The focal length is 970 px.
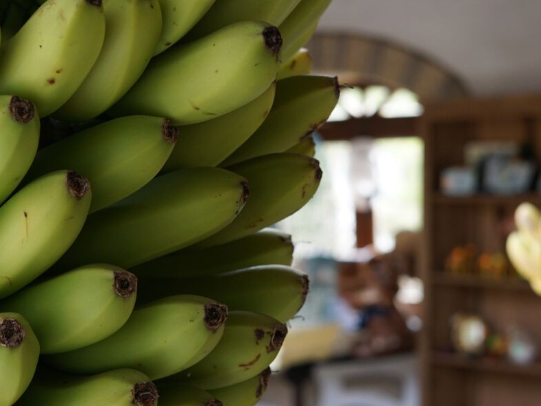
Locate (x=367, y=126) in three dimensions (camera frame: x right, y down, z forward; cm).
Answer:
(43, -34, 432)

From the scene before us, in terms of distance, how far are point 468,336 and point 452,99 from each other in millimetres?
917

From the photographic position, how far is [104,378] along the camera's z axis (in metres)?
0.47

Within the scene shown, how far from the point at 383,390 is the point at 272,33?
12.1 feet

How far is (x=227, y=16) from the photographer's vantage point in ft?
1.78

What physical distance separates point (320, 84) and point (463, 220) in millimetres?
3369

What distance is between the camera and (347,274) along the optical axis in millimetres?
4687

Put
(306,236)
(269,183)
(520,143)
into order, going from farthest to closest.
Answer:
(306,236) → (520,143) → (269,183)

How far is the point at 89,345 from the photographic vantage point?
1.66 feet

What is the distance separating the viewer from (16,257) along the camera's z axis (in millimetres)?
459

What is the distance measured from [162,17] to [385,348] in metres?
3.80

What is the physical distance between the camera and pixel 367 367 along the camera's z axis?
13.2 ft

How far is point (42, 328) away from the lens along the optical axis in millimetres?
476

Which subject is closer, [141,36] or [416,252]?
[141,36]

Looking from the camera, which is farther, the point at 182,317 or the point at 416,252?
the point at 416,252

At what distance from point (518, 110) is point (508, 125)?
0.60 ft

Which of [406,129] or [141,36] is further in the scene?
[406,129]

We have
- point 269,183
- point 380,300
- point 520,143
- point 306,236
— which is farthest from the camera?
point 306,236

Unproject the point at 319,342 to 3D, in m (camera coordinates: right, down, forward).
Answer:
(0.20, 0.55, 3.89)

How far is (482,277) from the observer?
12.1 ft

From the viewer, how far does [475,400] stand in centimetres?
385

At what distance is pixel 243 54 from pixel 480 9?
339cm

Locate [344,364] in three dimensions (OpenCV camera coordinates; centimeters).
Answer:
(30, 65, 397)
